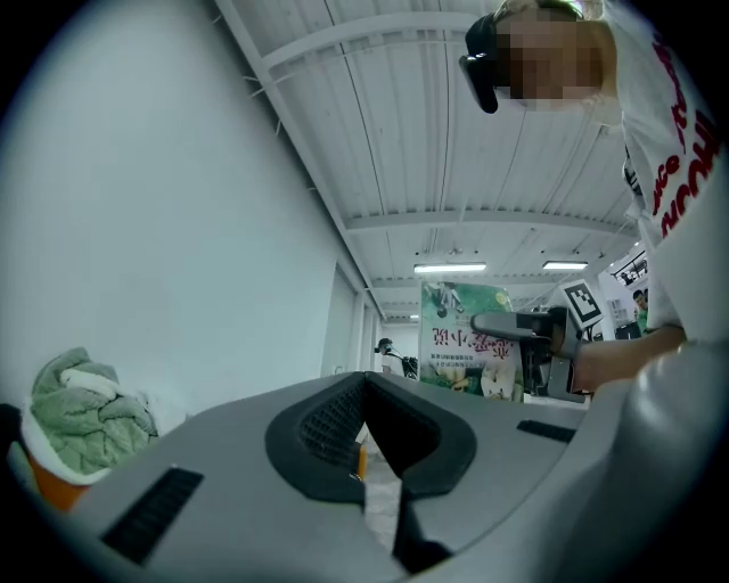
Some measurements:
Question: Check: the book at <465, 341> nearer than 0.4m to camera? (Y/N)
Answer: Y

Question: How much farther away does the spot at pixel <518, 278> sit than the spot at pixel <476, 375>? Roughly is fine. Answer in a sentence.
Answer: It's 3.2m farther away.

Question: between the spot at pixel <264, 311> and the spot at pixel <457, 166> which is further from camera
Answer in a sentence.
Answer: The spot at pixel <457, 166> is deeper.

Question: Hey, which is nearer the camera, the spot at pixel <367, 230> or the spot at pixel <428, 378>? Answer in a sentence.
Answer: The spot at pixel <428, 378> is closest.

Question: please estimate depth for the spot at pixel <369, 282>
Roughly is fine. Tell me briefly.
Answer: About 3.9m.

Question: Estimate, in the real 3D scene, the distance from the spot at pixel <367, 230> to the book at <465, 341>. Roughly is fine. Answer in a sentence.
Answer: They're about 2.3m apart.

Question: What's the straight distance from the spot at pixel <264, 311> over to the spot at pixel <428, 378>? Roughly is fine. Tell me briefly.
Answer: ~1.2m

